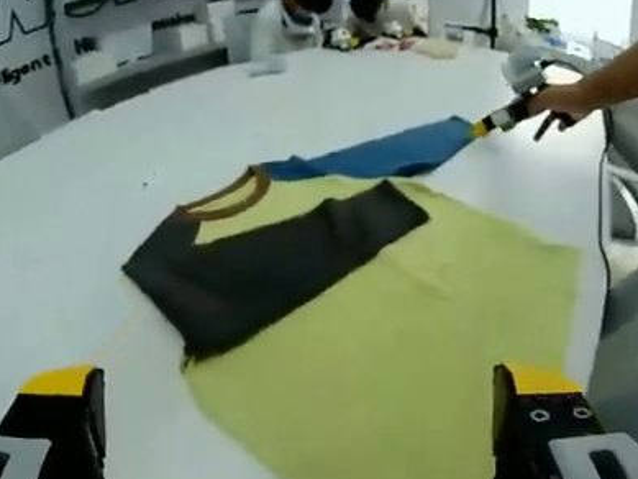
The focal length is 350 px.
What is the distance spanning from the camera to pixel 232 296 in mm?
303

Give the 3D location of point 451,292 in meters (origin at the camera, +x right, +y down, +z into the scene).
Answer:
(0.124, 0.051, 0.307)

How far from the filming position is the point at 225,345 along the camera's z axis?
26.5cm

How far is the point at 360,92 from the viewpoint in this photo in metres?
0.783

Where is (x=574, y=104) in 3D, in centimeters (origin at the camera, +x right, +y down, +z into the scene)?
(40.2, -19.9, 40.3)

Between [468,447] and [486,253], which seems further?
[486,253]

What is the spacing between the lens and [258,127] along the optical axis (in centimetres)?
62.3

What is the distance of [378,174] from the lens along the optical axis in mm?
462

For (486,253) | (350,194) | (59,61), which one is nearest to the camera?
(486,253)

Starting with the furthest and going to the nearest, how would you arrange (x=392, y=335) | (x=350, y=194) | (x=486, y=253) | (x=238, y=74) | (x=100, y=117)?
(x=238, y=74) → (x=100, y=117) → (x=350, y=194) → (x=486, y=253) → (x=392, y=335)

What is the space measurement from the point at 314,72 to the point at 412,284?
846 millimetres

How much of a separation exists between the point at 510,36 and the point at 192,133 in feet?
10.679

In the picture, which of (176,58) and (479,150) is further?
(176,58)

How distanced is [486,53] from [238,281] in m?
1.686

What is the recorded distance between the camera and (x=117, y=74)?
163.6cm

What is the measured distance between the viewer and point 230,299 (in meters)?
0.300

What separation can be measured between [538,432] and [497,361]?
0.207 m

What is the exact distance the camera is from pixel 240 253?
0.350 meters

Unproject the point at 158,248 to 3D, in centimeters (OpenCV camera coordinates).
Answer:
(-17.6, 1.2, 35.5)

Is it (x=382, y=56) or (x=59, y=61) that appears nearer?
(x=382, y=56)

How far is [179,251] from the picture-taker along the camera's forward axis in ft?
1.152

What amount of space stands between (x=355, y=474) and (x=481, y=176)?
1.403 feet

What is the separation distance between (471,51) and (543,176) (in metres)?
1.269
